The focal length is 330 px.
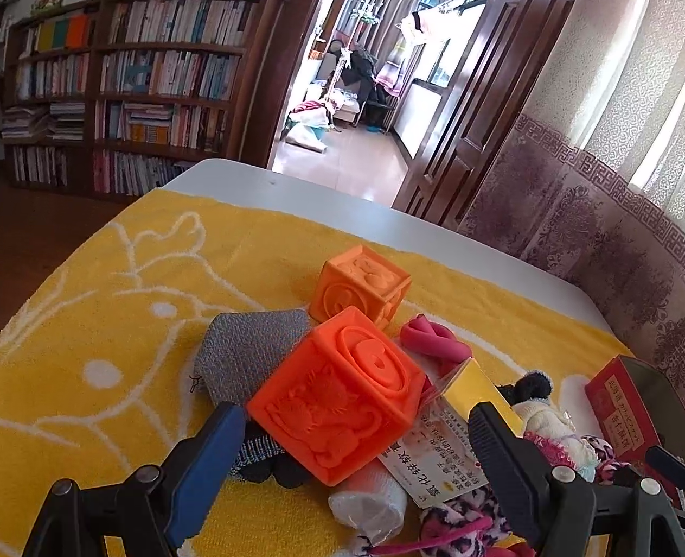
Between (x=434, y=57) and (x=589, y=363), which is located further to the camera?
(x=434, y=57)

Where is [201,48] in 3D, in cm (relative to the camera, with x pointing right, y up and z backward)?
(-59.1, 97.9, -106.2)

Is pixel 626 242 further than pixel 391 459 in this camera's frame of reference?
Yes

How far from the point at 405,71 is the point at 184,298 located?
4360 mm

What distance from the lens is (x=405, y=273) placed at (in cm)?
26.5

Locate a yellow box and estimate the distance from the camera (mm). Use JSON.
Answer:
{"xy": [453, 432], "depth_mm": 115}

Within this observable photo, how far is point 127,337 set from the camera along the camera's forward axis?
0.191m

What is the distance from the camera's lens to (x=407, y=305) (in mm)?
318

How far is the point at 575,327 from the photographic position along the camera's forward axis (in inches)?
16.13

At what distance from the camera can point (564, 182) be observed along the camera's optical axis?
0.541 meters

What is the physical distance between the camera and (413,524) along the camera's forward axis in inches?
5.81

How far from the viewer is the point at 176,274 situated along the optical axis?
25.3 centimetres

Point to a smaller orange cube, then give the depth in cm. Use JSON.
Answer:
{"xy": [361, 285], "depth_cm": 23.2}

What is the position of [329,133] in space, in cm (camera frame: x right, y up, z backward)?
(-15.9, 166.5, -357.6)

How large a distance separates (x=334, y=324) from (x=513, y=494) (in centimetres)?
9.3

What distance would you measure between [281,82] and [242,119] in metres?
0.243

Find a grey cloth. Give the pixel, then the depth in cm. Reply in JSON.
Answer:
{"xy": [247, 350], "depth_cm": 16.6}

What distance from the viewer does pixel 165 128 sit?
127.9 cm

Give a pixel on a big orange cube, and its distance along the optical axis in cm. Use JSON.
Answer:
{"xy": [339, 405], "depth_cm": 12.0}

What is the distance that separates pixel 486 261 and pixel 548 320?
135 mm
